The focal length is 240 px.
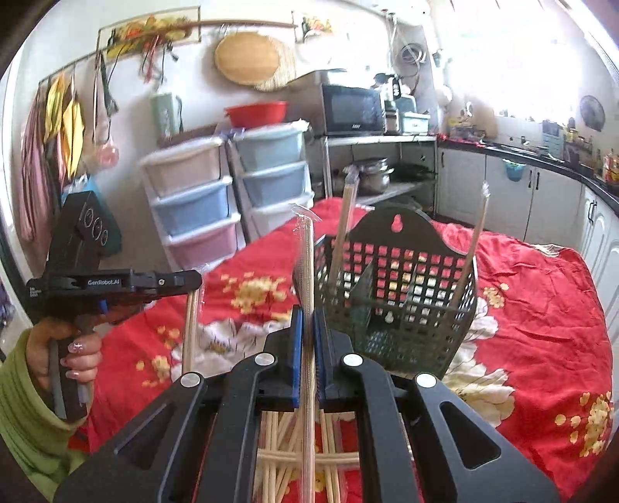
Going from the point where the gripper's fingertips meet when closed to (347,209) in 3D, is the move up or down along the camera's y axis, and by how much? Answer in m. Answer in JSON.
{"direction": "up", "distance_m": 0.089}

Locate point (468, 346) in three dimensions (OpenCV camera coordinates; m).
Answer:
(0.200, 0.113, 0.229)

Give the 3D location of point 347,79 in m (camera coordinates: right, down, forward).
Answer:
(0.207, -0.893, 0.956)

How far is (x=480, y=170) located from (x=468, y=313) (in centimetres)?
179.8

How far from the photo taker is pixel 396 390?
2.66 inches

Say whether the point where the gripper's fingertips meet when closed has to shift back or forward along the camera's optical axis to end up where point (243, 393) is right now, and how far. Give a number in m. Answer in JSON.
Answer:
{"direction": "back", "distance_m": 0.068}

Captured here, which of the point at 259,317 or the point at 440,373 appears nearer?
the point at 440,373

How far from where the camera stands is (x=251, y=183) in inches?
37.15

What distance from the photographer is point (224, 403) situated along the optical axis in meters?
0.056

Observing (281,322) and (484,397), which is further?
(281,322)

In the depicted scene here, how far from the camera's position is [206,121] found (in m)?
0.989

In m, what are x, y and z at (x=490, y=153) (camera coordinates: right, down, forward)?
(1.321, -0.735, 1.215)

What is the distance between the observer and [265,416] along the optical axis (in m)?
0.197

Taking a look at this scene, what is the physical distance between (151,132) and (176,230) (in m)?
0.541

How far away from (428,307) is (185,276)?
21.4 centimetres

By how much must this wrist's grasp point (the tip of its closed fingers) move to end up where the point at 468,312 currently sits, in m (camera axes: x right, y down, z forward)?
(0.130, 0.011, 0.028)

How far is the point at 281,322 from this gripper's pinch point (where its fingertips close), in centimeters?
20.5

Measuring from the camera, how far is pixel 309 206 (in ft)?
3.702

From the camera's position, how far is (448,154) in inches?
60.02

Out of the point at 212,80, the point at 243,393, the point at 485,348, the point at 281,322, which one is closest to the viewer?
the point at 243,393

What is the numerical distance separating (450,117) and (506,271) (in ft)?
7.153

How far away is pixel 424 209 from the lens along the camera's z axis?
5.547 feet

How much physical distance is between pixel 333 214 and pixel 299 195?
47.9 centimetres

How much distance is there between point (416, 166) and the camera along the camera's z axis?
1.721 meters

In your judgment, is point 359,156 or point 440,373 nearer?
point 440,373

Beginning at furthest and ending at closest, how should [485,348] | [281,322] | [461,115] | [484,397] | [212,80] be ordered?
[461,115] → [212,80] → [281,322] → [485,348] → [484,397]

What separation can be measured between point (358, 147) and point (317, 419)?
1.730 m
